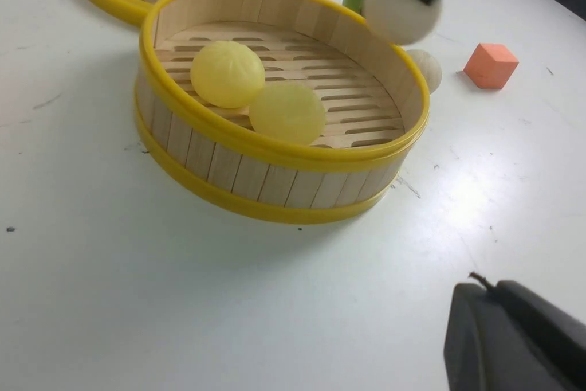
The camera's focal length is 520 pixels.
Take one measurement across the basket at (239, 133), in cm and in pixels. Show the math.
Actual size ≈ 19.3 cm
Edges: (140, 62), (412, 144)
Size in the image = √((412 - 140)² + (144 - 62)²) = 284 px
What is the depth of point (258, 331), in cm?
29.7
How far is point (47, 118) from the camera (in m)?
0.364
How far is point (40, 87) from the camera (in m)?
0.384
